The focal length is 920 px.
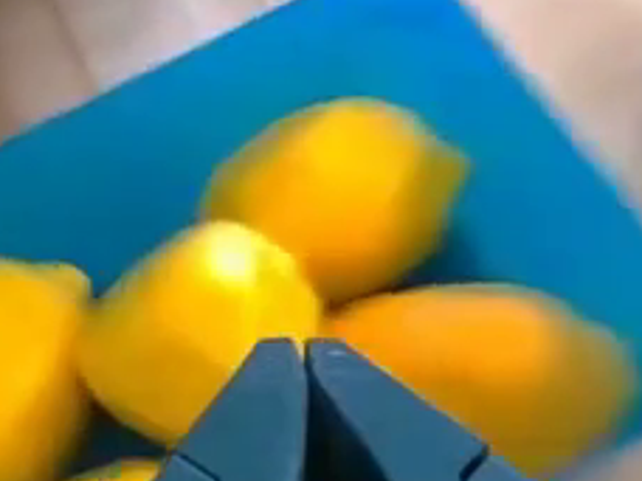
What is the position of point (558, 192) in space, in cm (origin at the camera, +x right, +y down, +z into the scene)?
(5.2, -1.1, 20.7)

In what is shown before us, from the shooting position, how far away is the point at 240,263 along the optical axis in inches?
7.85

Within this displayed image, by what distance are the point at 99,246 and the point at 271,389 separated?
0.545 ft

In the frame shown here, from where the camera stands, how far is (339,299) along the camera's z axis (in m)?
0.221

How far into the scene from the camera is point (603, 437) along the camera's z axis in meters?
0.189

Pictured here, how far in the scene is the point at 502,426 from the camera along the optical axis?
18.9cm

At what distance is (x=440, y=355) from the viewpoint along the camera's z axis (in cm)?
19.4

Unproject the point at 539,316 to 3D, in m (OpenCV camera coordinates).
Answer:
(0.046, 0.016, 0.199)

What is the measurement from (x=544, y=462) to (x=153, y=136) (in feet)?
0.397

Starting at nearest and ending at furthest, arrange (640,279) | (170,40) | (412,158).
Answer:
1. (640,279)
2. (412,158)
3. (170,40)

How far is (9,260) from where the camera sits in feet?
0.768

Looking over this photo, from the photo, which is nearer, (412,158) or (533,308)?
(533,308)

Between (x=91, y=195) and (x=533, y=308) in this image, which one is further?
(x=91, y=195)

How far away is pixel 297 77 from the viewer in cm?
23.7

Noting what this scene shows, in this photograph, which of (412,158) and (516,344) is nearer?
(516,344)

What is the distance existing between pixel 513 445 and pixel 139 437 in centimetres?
9.0

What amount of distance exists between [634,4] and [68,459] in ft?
0.720

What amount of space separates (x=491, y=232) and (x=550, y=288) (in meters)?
0.024

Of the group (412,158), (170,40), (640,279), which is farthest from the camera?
(170,40)

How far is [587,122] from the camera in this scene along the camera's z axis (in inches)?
10.96

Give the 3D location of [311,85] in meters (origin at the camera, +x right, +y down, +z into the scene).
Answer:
(-0.003, -0.041, 0.240)

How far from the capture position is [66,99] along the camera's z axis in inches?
11.77

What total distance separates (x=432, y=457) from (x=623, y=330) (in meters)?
0.131
